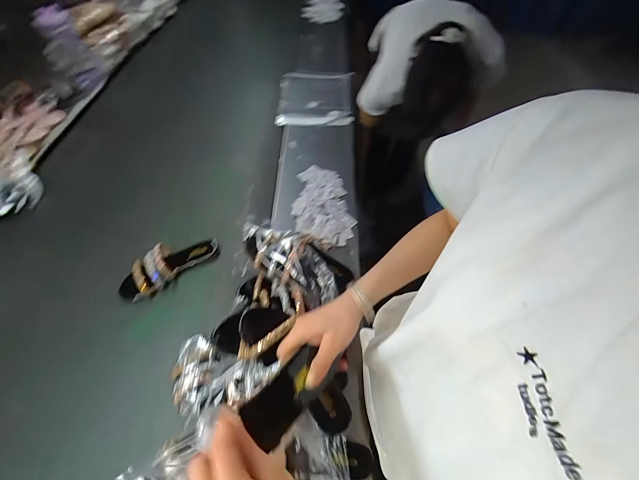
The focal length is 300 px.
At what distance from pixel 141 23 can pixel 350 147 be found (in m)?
1.471

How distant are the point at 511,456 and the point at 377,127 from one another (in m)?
1.135

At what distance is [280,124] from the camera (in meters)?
1.105

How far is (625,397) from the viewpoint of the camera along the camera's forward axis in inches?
6.31

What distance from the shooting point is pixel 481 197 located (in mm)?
261

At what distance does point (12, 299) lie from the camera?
2.171ft

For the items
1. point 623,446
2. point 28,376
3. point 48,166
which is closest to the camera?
point 623,446

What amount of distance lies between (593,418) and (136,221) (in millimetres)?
1347

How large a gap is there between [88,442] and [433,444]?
29.08 inches

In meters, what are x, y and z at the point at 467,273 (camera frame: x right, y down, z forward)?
(0.127, 0.029, 0.258)

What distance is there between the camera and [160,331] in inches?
29.81

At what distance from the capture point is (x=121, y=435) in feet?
2.202

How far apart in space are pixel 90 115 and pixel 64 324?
77.8cm

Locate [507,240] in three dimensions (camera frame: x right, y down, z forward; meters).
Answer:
(0.142, 0.000, 0.227)

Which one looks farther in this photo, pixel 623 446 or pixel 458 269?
pixel 458 269

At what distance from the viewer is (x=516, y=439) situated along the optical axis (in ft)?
0.694

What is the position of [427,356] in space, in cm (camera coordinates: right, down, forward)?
(10.7, 11.5, 29.7)

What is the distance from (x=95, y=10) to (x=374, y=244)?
70.75 inches

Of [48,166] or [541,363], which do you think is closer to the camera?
[541,363]

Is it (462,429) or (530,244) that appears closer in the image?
(530,244)

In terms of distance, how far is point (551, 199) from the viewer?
0.205m

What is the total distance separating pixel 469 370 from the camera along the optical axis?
0.248 meters

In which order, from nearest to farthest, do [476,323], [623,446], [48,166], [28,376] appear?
[623,446]
[476,323]
[28,376]
[48,166]
